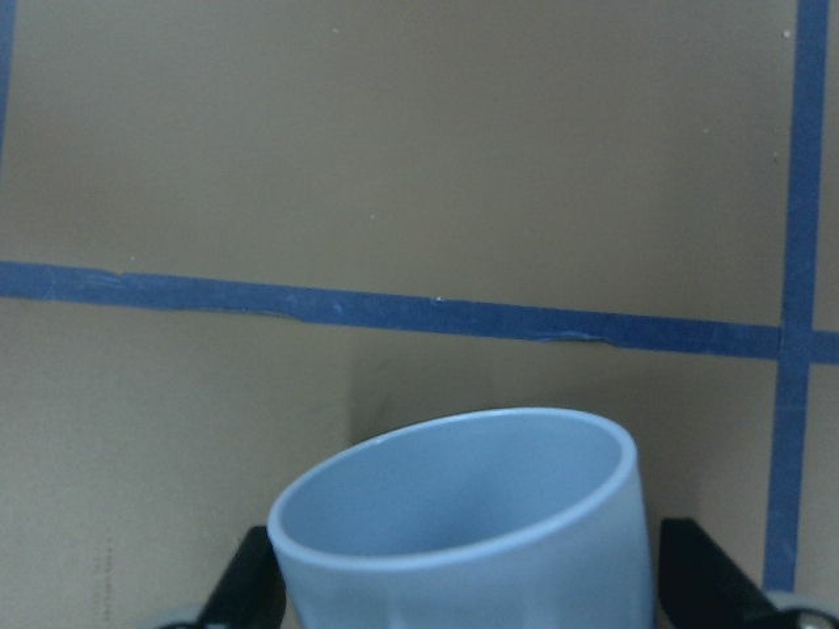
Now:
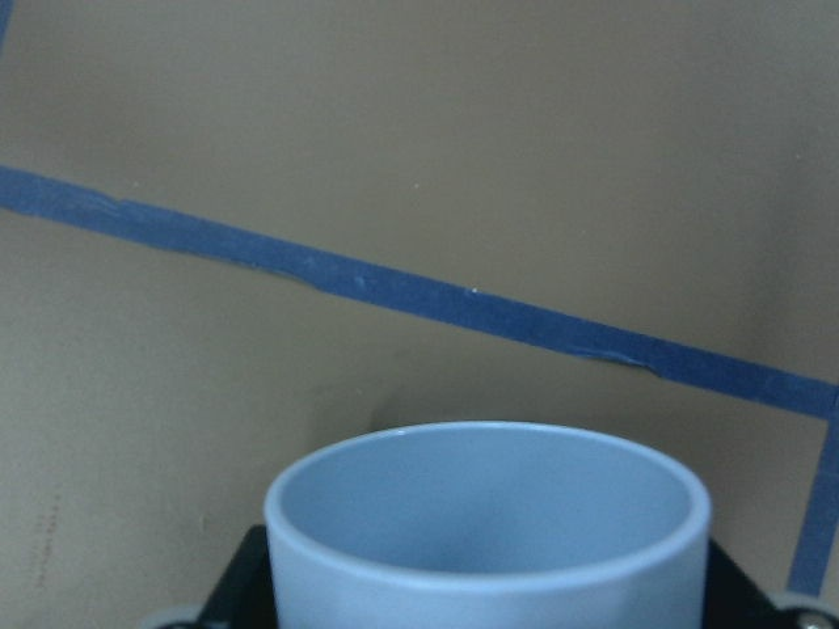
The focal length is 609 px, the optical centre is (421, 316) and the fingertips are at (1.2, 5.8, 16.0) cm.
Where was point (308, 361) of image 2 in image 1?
[305, 385]
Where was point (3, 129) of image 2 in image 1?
[12, 230]
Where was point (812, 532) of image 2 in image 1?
[781, 464]
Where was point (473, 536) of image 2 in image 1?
[473, 514]
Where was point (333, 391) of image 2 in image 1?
[331, 407]
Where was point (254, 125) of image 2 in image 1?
[224, 189]
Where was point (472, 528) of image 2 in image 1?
[470, 508]
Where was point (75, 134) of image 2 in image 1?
[74, 224]
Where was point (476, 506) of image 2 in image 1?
[471, 487]
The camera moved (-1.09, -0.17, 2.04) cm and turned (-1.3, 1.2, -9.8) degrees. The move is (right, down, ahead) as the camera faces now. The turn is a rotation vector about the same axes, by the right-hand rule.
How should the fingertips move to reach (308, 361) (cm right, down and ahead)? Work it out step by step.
In image 1: (305, 385)
Lens distortion: small
With the camera's turn undone = (305, 385) rotated by (1.3, -1.2, 9.8) degrees = (283, 350)
Shift in x = 283 - 308 = -25 px
Pixels from centre = 283 - 421 = -138 px
Depth = (focal length * move right - pixels from centre * move ahead) / shift = (609 * (-1.09) - (-138) * 2.04) / (-25) = (-663.81 - (-281.52)) / (-25) = -382.29 / (-25) = 15.3 cm
Right of the camera = (x - centre x) * depth / focal length = (308 - 421) * 15.3 / 609 = -2.8 cm
Down from the camera = (y - centre y) * depth / focal length = (361 - 316) * 15.3 / 609 = 1.1 cm
From the fingertips = (right, down, depth) - fingertips = (-2.8, 1.1, 15.3) - (1.2, 5.8, 16.0) = (-4.0, -4.7, -0.7) cm
If I closed now, would that point be between the fingertips? no
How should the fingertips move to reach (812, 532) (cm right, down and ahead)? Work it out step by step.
In image 1: (781, 464)
Lens distortion: small
With the camera's turn undone = (781, 464) rotated by (1.3, -1.2, 9.8) degrees = (733, 505)
Shift in x = 733 - 812 = -79 px
Pixels from centre = 733 - 421 = 312 px
Depth = (focal length * move right - pixels from centre * move ahead) / shift = (609 * (-1.09) - 312 * 2.04) / (-79) = (-663.81 - 636.48) / (-79) = -1300.29 / (-79) = 16.5 cm
Right of the camera = (x - centre x) * depth / focal length = (812 - 421) * 16.5 / 609 = 10.6 cm
Down from the camera = (y - centre y) * depth / focal length = (532 - 316) * 16.5 / 609 = 5.9 cm
From the fingertips = (right, down, depth) - fingertips = (10.6, 5.9, 16.5) - (1.2, 5.8, 16.0) = (9.4, 0.1, 0.5) cm
If I closed now, would that point be between the fingertips? no
